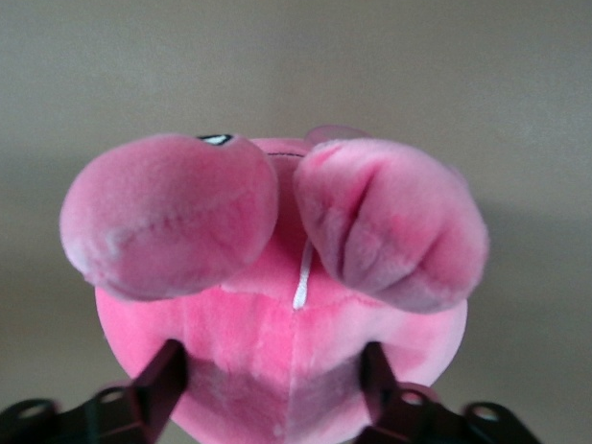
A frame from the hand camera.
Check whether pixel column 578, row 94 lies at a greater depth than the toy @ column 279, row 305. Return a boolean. True
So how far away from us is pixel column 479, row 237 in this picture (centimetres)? Approximately 8.3 centimetres.
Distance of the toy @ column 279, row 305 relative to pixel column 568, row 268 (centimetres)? Approximately 23.0 centimetres.
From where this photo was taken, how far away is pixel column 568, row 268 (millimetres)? Approximately 249 millimetres.
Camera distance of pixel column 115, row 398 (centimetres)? Approximately 11.0 centimetres.
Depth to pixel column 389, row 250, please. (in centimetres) Approximately 8.1 centimetres.
